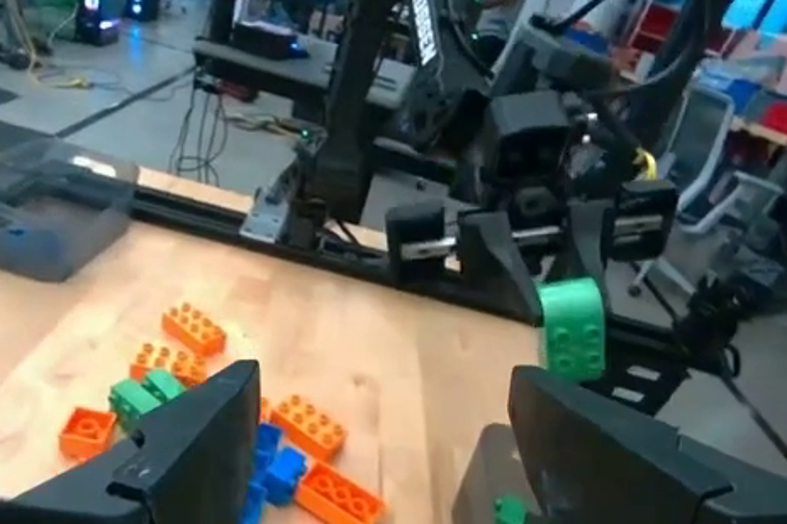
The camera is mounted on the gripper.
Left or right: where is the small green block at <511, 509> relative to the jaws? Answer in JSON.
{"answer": "right"}

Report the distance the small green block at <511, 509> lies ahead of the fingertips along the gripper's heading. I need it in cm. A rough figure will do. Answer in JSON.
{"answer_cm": 27}

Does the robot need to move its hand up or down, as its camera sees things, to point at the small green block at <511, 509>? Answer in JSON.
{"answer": "down"}

